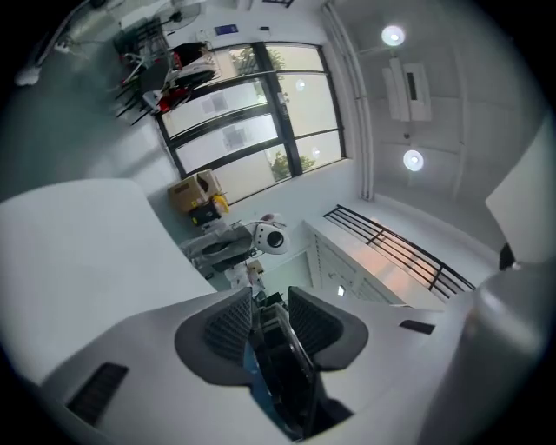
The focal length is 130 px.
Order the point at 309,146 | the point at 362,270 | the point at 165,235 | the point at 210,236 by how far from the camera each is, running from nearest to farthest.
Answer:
the point at 165,235 → the point at 210,236 → the point at 362,270 → the point at 309,146

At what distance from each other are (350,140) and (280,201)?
292.7 centimetres

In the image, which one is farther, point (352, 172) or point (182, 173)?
point (352, 172)

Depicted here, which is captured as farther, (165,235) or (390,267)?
(390,267)

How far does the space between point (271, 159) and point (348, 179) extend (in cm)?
256.3

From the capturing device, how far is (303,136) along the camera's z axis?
9.802 feet

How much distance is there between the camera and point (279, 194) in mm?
3172

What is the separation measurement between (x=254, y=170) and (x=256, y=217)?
44.93 inches

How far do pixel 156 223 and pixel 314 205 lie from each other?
3729 millimetres

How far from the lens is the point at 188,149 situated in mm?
2246

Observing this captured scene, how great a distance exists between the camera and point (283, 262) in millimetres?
4159

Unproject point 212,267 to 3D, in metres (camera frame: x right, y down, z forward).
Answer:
(-1.169, 0.832, 2.253)

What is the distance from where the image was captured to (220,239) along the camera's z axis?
5.333ft

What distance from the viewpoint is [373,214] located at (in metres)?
3.323

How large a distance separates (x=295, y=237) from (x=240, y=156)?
268.4 cm

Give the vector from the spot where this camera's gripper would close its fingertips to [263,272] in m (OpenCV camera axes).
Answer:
(-0.364, 1.515, 3.872)

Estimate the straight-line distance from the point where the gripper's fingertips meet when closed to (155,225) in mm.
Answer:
406

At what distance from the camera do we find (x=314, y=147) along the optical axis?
3.248 m

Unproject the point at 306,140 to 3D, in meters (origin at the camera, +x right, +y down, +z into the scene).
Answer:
(0.826, -2.182, 3.080)

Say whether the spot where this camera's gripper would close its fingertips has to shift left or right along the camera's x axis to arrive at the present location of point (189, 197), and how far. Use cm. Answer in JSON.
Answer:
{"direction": "left", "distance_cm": 138.6}

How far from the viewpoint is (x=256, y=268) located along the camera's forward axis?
12.301ft

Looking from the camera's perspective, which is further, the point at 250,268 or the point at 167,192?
the point at 250,268

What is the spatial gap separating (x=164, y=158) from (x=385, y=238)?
4.905 m

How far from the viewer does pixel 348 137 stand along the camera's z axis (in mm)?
3280

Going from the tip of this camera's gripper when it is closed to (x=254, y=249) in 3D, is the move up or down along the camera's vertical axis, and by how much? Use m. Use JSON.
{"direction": "down", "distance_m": 0.461}

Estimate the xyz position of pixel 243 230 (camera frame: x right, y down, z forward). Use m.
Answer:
(-0.395, 0.100, 1.630)

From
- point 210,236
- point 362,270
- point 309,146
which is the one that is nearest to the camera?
point 210,236
